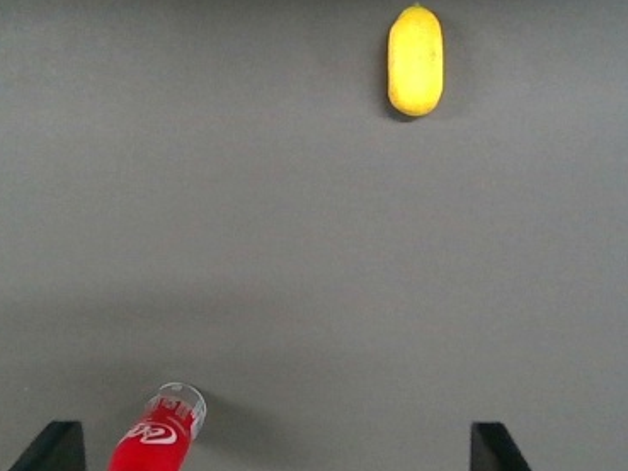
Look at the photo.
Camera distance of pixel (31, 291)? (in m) 0.601
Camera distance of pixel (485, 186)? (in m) 0.569
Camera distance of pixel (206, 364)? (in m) 0.610
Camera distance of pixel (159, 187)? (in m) 0.579
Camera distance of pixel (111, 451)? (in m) 0.641
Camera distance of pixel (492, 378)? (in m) 0.604
